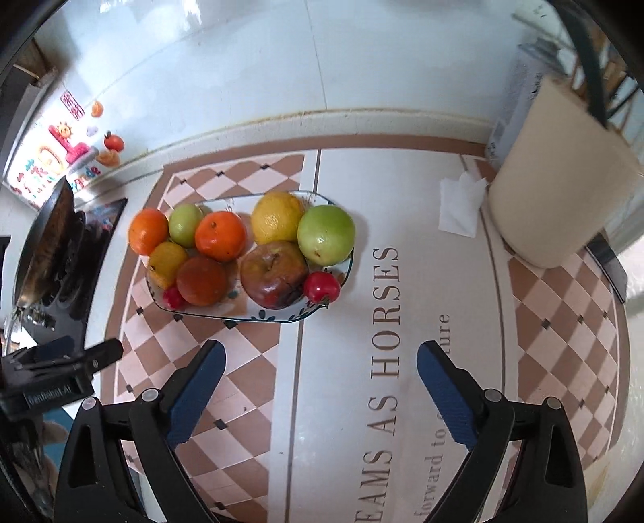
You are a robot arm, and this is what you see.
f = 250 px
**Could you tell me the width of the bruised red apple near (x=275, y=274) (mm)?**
64 mm.

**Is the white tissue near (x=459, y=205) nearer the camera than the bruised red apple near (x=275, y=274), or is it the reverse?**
The bruised red apple.

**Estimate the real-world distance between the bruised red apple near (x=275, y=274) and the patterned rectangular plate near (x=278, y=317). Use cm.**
4.8 cm.

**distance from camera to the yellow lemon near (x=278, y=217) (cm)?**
23.9 cm.

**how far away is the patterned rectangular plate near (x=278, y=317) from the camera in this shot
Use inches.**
9.3 in.

